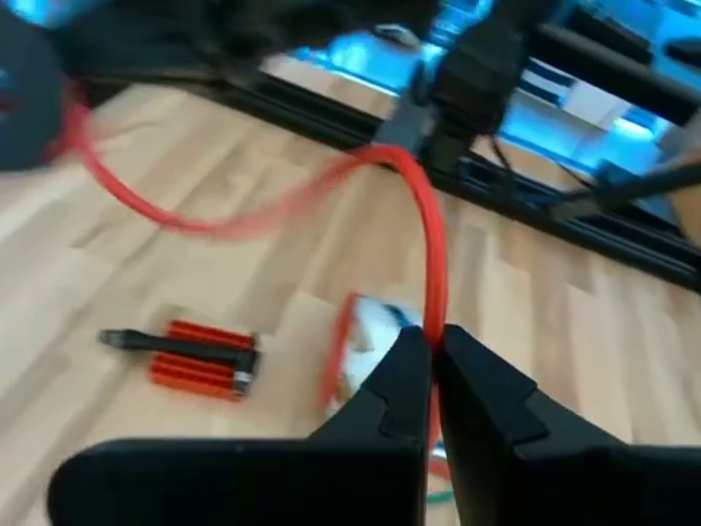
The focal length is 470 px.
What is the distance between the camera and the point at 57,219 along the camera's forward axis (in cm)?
39.7

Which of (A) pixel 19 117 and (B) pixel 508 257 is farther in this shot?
(B) pixel 508 257

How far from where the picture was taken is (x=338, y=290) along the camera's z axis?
41.7 cm

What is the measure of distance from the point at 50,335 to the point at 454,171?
0.426 m

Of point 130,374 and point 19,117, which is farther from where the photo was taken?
point 130,374

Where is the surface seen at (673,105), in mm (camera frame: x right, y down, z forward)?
(523, -254, 730)

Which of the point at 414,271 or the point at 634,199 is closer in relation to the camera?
the point at 414,271

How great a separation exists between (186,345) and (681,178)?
1.646 feet

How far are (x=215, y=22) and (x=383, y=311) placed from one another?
7.06 inches

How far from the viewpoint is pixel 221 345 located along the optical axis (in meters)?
0.334

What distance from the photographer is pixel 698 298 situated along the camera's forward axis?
21.43 inches

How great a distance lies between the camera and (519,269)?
49.7 centimetres

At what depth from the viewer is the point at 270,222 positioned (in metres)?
0.455

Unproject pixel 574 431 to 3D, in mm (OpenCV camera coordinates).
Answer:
(28, 21, 57)

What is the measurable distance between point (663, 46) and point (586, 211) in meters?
0.491

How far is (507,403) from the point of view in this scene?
0.066 m

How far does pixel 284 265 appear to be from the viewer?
0.423 metres
